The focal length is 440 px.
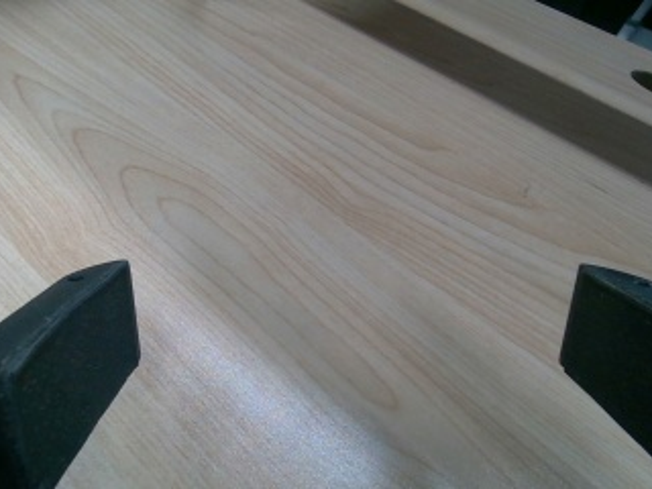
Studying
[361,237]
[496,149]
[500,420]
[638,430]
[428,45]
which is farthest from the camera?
[428,45]

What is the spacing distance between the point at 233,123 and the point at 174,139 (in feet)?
0.137

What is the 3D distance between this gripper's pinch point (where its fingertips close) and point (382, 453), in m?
0.089

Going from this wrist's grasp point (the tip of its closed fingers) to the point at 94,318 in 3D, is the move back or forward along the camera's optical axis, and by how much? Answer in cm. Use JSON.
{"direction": "back", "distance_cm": 3.7}

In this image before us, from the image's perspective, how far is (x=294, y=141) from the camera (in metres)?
0.284

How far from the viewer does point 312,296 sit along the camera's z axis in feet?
0.678

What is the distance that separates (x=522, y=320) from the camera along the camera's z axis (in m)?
0.225

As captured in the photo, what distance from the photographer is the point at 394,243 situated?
0.793ft

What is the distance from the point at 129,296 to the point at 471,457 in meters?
0.147

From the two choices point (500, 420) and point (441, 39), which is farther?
point (441, 39)

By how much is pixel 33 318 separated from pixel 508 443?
0.178m

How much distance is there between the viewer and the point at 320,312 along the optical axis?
0.202 metres

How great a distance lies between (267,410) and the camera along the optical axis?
0.167 metres

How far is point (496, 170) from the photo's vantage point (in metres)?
0.312

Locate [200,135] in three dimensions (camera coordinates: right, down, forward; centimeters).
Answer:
(-7.7, -6.7, 26.8)

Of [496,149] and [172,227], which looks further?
[496,149]

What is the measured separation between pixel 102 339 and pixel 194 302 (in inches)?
4.50

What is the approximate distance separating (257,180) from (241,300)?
0.083 m

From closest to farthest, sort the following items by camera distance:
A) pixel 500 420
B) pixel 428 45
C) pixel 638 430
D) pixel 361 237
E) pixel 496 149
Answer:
pixel 638 430 → pixel 500 420 → pixel 361 237 → pixel 496 149 → pixel 428 45

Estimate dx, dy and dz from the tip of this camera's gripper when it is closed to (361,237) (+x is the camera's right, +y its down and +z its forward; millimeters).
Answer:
(14, -12, 127)

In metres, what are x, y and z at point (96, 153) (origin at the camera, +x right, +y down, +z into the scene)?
(-0.126, -0.050, 0.238)

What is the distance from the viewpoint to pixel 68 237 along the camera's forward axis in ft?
0.649

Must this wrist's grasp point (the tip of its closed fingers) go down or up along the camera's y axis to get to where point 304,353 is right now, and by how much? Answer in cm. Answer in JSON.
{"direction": "down", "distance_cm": 3.7}

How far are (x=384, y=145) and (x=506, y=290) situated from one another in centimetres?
12.5

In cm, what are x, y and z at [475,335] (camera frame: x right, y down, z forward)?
(7.1, 4.3, 21.2)

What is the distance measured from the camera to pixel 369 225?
0.811 feet

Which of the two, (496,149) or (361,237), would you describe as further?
(496,149)
